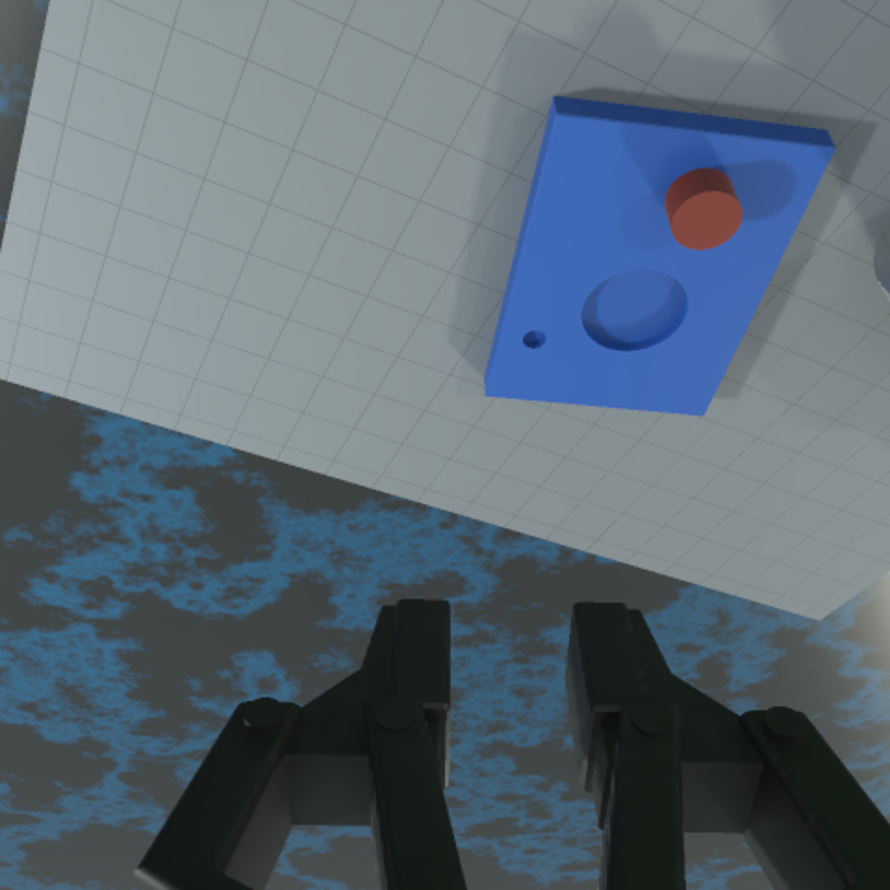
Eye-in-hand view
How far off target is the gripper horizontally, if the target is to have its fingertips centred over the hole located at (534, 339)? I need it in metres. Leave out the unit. 0.13
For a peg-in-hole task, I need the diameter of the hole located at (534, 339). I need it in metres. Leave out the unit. 0.01
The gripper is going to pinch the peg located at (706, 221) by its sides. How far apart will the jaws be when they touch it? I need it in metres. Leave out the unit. 0.02
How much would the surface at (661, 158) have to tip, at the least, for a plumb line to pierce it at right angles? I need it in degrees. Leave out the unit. 0
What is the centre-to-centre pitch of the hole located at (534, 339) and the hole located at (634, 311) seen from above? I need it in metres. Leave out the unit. 0.04
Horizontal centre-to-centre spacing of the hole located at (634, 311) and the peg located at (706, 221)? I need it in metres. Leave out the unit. 0.05
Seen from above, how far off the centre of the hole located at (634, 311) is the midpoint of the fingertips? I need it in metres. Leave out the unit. 0.13
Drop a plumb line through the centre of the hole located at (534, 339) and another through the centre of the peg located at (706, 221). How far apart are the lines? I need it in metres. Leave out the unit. 0.08
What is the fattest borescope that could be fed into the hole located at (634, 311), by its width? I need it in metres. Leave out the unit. 0.04
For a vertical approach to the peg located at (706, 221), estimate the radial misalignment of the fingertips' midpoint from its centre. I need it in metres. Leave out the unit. 0.10
